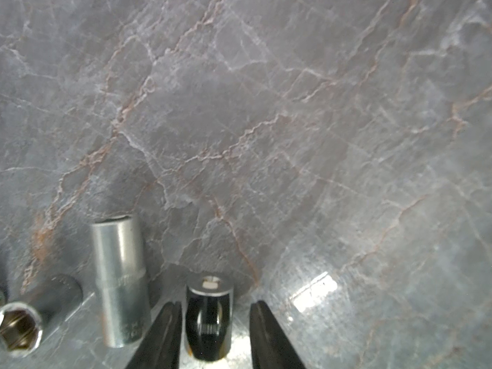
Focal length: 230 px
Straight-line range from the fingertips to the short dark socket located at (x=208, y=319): 0.009 m.
